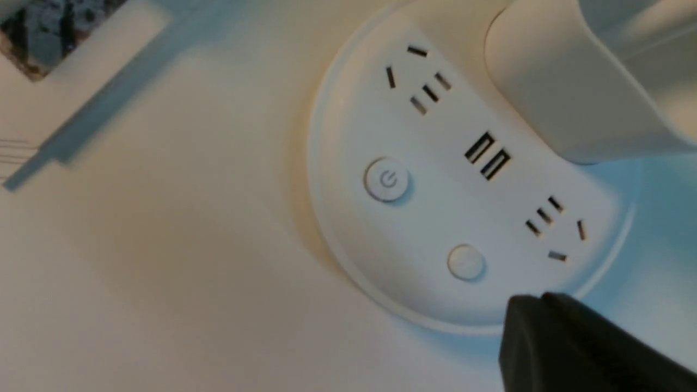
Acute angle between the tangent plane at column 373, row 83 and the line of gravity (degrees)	85 degrees
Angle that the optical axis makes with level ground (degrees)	80 degrees
